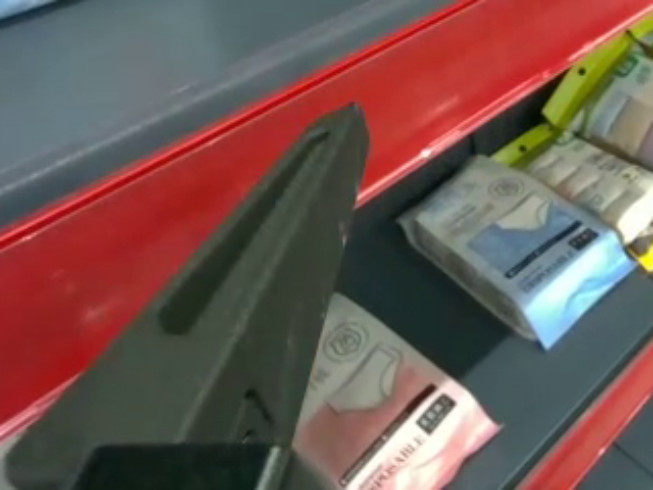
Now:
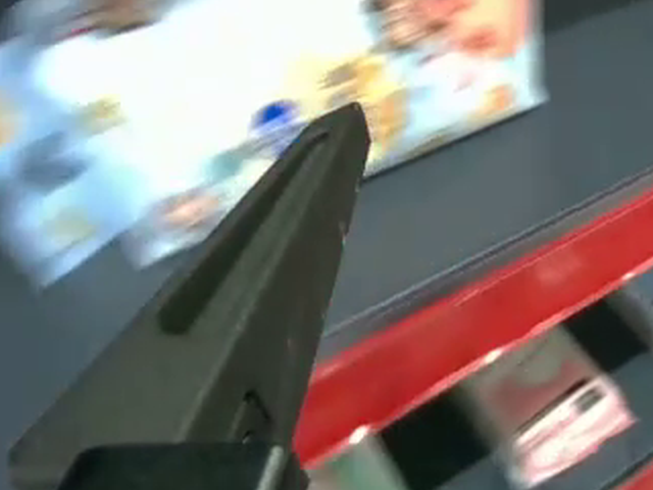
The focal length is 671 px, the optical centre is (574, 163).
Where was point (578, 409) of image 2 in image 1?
[424, 428]
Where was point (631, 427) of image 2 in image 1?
[498, 434]
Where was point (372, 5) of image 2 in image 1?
out of view
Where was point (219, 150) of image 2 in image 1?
out of view
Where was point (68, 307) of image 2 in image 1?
out of view
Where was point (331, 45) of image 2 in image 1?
out of view
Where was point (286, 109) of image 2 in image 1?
out of view
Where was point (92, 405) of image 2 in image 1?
on the gripper
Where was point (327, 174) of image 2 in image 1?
on the gripper
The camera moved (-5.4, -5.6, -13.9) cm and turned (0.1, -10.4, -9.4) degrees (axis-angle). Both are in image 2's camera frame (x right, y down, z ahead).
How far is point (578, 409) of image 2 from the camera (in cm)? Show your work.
Same point in image 1: (424, 428)
Lens distortion: small
Without the rotation = (424, 428) rotated by (-0.1, 10.4, 9.4) degrees = (508, 404)
Parallax in x = 508 - 578 = -70 px
Pixels from centre = 508 - 574 = -66 px
Depth = (focal length * move right - pixels from centre * move ahead) / parallax = (671 * (-5.4) - (-66) * (-13.9)) / (-70) = (-3623.4 - 917.4) / (-70) = -4540.8 / (-70) = 64.9 cm
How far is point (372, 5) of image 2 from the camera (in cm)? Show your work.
Same point in image 1: out of view, so can't triangulate
Estimated depth: about 30.1 cm
